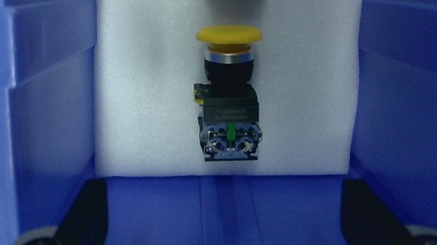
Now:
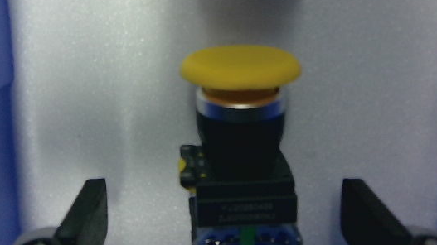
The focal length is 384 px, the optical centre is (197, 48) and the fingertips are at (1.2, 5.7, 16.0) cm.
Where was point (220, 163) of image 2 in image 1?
[217, 88]
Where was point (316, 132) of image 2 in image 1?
[275, 79]
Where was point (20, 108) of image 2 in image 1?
[99, 60]
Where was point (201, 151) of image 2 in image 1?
[206, 86]
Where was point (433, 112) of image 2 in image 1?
[345, 68]
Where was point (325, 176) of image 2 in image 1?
[280, 106]
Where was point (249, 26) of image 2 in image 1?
[235, 14]
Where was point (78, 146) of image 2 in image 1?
[132, 84]
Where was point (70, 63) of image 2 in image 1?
[131, 34]
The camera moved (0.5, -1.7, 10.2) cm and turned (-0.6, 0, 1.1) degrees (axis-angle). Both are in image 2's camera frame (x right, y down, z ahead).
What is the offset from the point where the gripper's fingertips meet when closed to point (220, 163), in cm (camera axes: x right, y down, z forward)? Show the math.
Match in image 1: (217, 88)
Lens distortion: small
Corrected for the turn = (217, 88) rotated by (0.6, 0, -1.1) degrees = (218, 84)
Disparity in y = 84 − 163 = -79 px
Pixels from centre = 84 − 48 = 36 px
Depth = (focal length × move down − pixels from centre × move ahead) / disparity = (384 × (-1.7) − 36 × 10.2) / (-79) = (-652.8 − 367.2) / (-79) = -1020 / (-79) = 12.9 cm
Right of the camera = (x − centre x) × depth / focal length = (220 − 197) × 12.9 / 384 = 0.8 cm
Down from the camera = (y − centre y) × depth / focal length = (163 − 48) × 12.9 / 384 = 3.9 cm
Offset = (right, down, depth) − fingertips = (0.8, 3.9, 12.9) − (1.2, 5.7, 16.0) = (-0.4, -1.8, -3.1) cm
Would closing now pinch that exact spot? no
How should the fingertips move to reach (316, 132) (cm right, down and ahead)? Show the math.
Match in image 1: (275, 79)
Lens distortion: small
Corrected for the turn = (275, 79) rotated by (0.6, 0, -1.1) degrees = (275, 73)
Disparity in y = 73 − 132 = -59 px
Pixels from centre = 73 − 48 = 25 px
Depth = (focal length × move down − pixels from centre × move ahead) / disparity = (384 × (-1.7) − 25 × 10.2) / (-59) = (-652.8 − 255) / (-59) = -907.8 / (-59) = 15.4 cm
Right of the camera = (x − centre x) × depth / focal length = (316 − 197) × 15.4 / 384 = 4.8 cm
Down from the camera = (y − centre y) × depth / focal length = (132 − 48) × 15.4 / 384 = 3.4 cm
Offset = (right, down, depth) − fingertips = (4.8, 3.4, 15.4) − (1.2, 5.7, 16.0) = (3.6, -2.3, -0.6) cm
Would closing now pinch that exact spot? no
